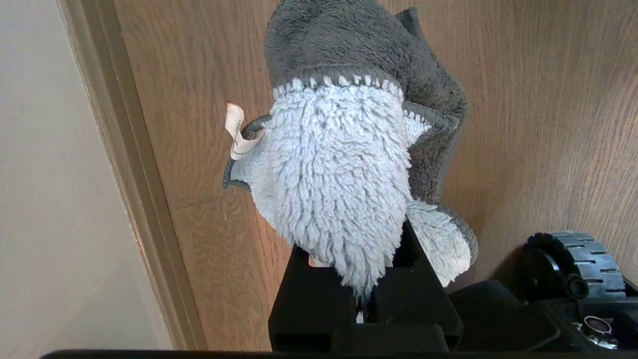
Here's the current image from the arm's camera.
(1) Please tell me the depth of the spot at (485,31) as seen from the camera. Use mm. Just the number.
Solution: 396
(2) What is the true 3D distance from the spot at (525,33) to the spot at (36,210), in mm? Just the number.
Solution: 571
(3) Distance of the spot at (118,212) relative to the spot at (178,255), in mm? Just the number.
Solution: 141
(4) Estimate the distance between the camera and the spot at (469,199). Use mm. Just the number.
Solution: 498
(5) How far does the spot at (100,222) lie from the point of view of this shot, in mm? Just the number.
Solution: 387
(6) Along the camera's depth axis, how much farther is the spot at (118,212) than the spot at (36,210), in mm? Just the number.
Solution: 109
